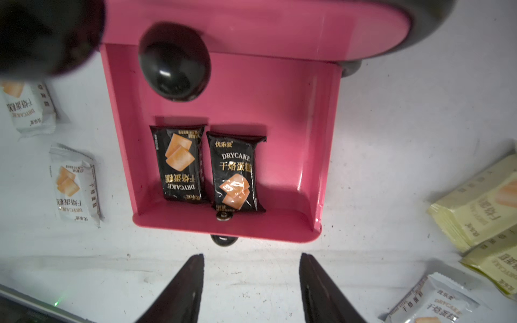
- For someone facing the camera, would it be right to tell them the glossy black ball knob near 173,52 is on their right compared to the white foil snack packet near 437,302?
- Yes.
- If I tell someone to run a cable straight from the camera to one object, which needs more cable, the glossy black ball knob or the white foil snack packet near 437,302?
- The white foil snack packet.
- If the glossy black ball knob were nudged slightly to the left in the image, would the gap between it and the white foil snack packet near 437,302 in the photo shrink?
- No.
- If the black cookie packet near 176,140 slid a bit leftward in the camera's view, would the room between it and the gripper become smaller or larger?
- Larger.
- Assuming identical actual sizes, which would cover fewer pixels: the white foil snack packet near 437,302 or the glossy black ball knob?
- The white foil snack packet.
